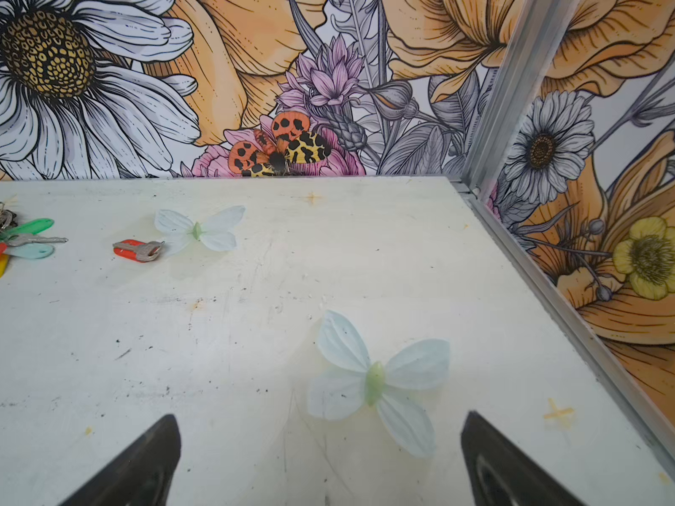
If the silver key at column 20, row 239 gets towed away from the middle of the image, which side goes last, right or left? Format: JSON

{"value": "right"}

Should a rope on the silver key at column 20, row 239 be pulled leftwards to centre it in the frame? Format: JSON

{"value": "no"}

